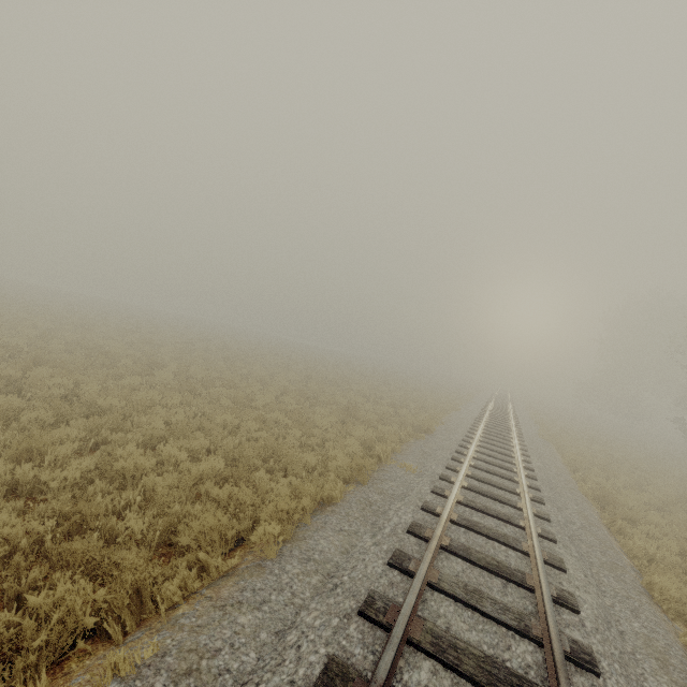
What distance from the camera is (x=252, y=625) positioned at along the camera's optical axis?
3.56 m

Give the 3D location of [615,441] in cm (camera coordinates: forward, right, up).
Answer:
(2652, 2101, -758)

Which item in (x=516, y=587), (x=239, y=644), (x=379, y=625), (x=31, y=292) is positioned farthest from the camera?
(x=31, y=292)

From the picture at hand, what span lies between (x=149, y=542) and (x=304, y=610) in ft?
7.93

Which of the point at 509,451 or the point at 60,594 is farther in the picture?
the point at 509,451

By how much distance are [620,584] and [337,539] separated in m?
5.20

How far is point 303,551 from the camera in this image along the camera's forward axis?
4910mm

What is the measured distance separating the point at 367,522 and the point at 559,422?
1287 inches

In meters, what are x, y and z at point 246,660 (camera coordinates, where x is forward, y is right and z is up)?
(3.18, -0.90, -2.94)

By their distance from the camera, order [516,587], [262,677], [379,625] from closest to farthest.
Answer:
[262,677] < [379,625] < [516,587]

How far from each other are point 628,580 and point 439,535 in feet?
13.1

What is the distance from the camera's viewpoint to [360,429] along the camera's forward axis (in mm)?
12305

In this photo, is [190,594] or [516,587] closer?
[190,594]

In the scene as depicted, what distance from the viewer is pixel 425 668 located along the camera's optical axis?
338 centimetres

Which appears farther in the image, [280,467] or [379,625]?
[280,467]

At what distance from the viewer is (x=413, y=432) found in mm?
14633

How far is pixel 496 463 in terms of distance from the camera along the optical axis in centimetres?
1133

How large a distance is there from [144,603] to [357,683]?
8.35 feet

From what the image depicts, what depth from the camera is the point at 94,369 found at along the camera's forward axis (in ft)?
40.1

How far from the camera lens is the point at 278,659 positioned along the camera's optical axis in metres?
3.19

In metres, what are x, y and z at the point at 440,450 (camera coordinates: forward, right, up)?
(11.83, 3.35, -3.68)

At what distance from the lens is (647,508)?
11.7m
